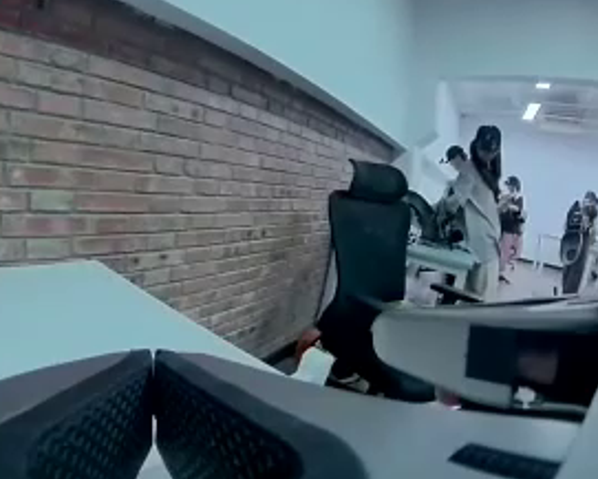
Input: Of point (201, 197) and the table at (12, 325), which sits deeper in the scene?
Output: point (201, 197)
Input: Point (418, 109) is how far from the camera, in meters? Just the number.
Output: 3.00
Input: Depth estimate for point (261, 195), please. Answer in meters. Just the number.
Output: 1.41
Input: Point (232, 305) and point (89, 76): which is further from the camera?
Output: point (232, 305)
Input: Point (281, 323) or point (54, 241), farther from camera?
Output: point (281, 323)
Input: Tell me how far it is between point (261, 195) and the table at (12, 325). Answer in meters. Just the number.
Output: 1.11
